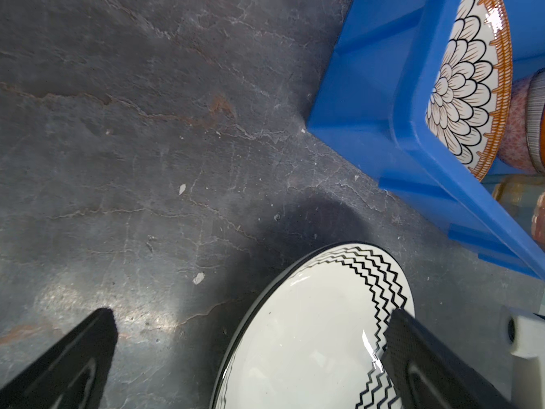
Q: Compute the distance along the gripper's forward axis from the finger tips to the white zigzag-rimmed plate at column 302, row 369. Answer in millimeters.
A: approximately 74 millimeters
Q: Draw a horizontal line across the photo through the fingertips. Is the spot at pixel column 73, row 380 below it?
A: yes
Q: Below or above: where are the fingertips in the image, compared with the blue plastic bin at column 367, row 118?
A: below
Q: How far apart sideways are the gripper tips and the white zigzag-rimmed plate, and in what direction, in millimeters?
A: 47 millimeters right
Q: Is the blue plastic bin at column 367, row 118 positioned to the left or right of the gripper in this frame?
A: right
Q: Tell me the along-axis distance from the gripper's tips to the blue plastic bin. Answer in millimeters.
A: approximately 97 millimeters
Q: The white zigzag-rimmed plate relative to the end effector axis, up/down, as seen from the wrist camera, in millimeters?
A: 157 millimeters down
